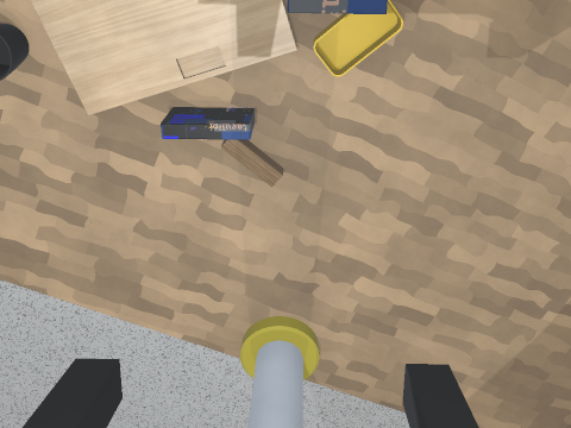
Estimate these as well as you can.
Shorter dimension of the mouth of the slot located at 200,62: 18mm
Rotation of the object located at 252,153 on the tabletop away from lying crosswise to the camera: 40 degrees
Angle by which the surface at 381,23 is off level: 0 degrees
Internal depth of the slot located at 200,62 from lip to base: 5mm
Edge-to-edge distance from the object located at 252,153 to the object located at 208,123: 7mm
